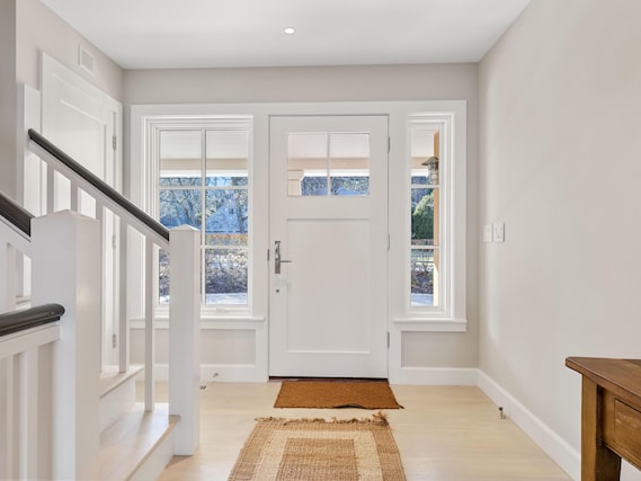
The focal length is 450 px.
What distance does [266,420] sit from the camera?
260 cm

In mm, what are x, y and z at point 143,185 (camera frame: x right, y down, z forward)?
(-1339, -418, 3361)

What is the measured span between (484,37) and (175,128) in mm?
2287

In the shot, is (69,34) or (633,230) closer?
(633,230)

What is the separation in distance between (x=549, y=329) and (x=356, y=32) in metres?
2.03

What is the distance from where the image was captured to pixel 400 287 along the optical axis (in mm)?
3327

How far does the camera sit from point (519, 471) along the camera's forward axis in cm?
209

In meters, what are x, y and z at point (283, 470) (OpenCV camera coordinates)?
(-0.17, 1.05, 2.05)

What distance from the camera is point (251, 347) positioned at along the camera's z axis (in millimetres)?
3346

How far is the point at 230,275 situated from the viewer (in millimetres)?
3450

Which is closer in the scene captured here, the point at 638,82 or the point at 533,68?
the point at 638,82

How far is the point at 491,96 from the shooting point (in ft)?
10.0

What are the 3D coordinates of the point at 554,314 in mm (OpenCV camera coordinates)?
(1134, 360, 2210)

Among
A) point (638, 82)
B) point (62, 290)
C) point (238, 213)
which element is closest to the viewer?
point (62, 290)

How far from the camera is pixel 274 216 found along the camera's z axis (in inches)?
132

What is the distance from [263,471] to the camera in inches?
80.0

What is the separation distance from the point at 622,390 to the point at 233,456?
1747mm

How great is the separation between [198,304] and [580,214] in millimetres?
1802

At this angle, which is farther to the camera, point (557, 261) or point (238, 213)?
point (238, 213)

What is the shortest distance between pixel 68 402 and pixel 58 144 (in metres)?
1.94

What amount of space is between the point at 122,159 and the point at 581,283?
10.0 ft

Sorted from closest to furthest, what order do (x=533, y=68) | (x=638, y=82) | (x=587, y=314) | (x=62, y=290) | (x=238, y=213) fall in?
1. (x=62, y=290)
2. (x=638, y=82)
3. (x=587, y=314)
4. (x=533, y=68)
5. (x=238, y=213)

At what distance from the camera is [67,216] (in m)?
1.10
